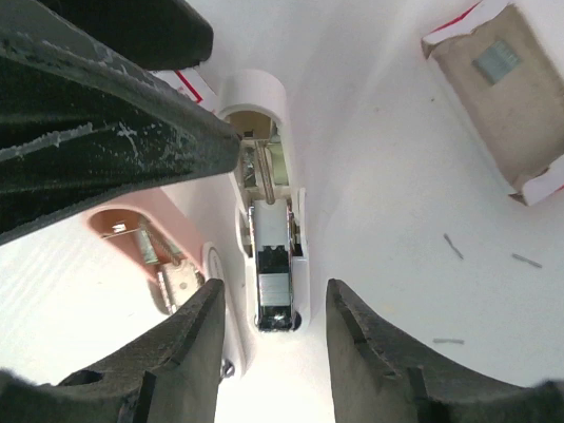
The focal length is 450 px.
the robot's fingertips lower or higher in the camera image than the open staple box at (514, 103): lower
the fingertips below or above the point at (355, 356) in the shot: above
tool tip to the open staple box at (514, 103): 12.6cm
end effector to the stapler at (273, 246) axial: 2.9cm
